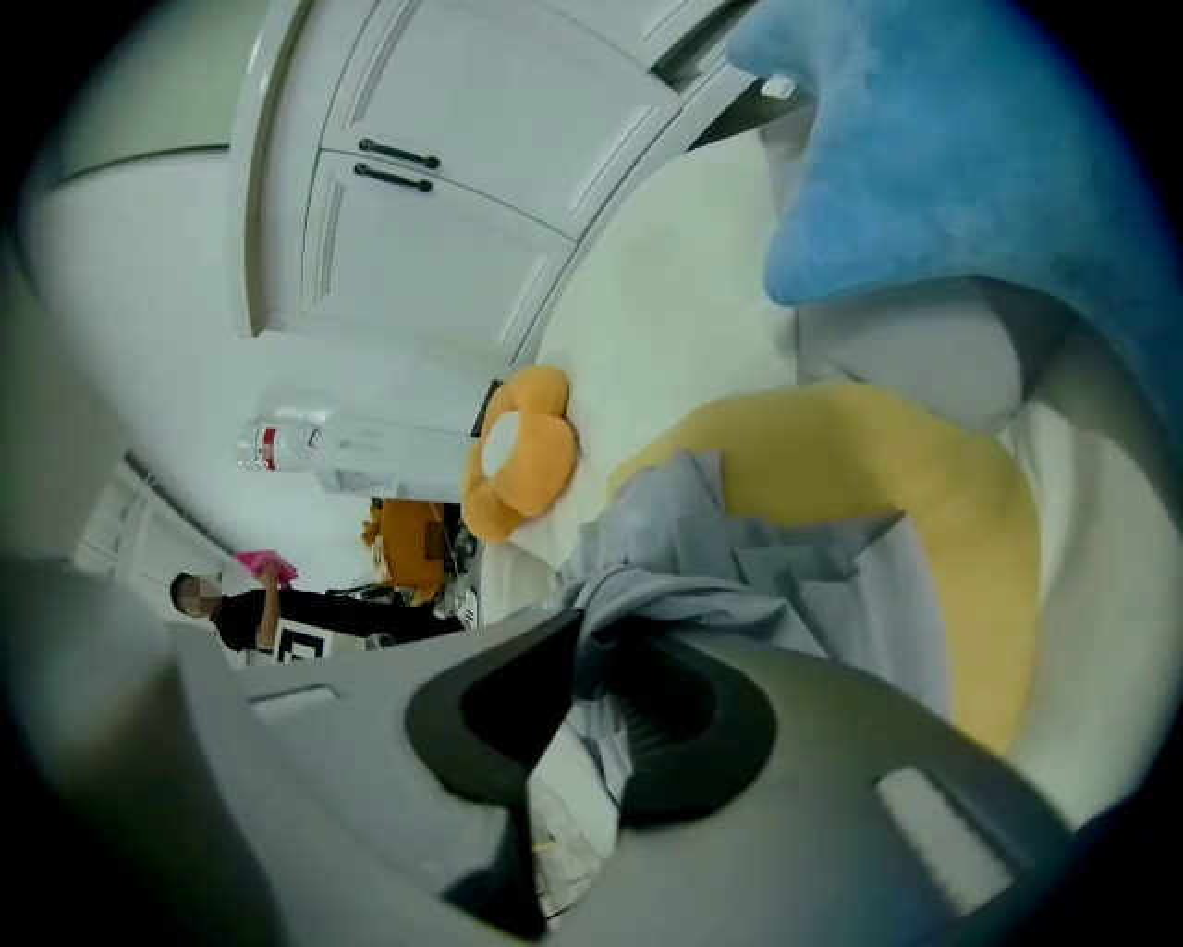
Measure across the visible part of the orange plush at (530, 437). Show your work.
True size ≈ 28.1 cm
Opposite edges: (492, 541), (556, 368)
Apparent size = √((556 − 492)² + (541 − 368)²) = 184 px
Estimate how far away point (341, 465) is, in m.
1.004
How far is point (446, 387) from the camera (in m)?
1.140
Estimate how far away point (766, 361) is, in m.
0.173
